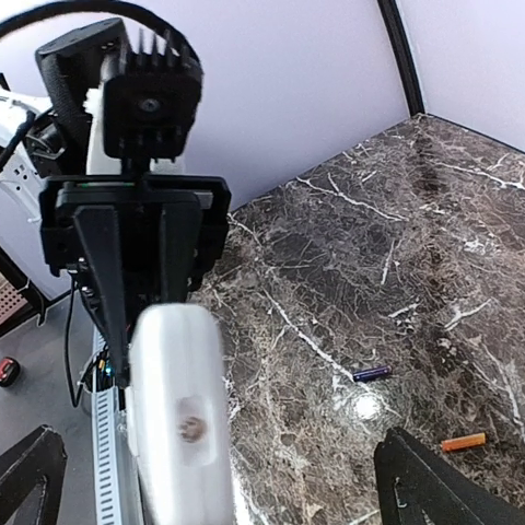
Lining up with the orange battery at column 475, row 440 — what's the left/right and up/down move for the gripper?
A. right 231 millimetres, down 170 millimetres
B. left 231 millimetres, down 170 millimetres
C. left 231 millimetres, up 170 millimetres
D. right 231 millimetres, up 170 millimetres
A
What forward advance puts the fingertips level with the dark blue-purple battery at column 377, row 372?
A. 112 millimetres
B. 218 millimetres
B
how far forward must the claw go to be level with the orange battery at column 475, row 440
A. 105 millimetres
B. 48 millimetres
A
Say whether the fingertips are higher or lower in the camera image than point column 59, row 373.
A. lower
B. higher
A
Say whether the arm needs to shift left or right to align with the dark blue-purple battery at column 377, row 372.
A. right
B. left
A
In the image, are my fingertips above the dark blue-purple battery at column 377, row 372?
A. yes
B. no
B
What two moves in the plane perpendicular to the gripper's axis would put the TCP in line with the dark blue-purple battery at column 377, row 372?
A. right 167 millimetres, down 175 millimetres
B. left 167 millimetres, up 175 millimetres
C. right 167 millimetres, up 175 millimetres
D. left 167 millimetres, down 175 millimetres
A
